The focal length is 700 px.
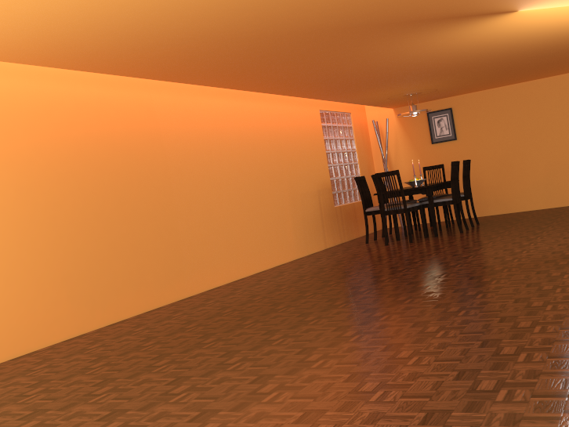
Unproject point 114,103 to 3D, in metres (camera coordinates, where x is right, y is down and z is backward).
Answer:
(-1.31, -0.85, -5.35)

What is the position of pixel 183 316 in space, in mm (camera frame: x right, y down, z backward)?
(-694, 711, -4844)

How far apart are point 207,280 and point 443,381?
154 inches

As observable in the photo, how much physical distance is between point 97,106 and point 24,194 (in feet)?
3.29

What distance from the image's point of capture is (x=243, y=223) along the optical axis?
6.79 metres

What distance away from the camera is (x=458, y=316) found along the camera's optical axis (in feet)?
11.3

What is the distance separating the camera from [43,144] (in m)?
4.67

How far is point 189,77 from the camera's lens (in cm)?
522

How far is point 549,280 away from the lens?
4.00 metres

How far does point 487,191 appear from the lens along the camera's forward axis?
9525mm

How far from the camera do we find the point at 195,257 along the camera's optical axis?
6034mm

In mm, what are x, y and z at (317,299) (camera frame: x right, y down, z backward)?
(217, 574, -4667)

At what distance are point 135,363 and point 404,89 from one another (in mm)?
5391

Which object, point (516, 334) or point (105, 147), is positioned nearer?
point (516, 334)

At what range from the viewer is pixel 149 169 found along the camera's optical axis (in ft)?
18.4

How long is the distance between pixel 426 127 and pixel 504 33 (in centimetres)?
446

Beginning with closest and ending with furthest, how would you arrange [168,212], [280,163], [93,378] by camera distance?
[93,378] → [168,212] → [280,163]

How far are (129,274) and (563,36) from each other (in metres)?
4.17

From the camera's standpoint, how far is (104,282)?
5030 mm

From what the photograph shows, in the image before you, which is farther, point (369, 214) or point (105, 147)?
point (369, 214)

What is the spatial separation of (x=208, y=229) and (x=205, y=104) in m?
1.18

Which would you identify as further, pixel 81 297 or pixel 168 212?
pixel 168 212

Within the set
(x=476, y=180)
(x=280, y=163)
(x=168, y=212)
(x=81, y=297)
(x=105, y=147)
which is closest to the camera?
(x=81, y=297)
